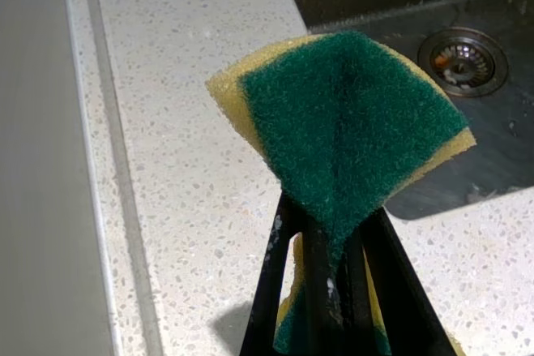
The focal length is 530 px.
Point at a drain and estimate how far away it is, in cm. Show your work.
Position in the image: (462, 60)
Opposite edges: (437, 32), (493, 90)
Apparent span = sqrt((493 - 437)^2 + (90 - 32)^2) = 81 px
Real span ≈ 11.2 cm
Distance from the camera = focal length * real span / apparent span = 530 * 11.2 / 81 = 73.3 cm
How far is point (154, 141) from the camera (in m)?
0.366
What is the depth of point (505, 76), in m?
0.688
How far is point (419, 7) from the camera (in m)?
0.728
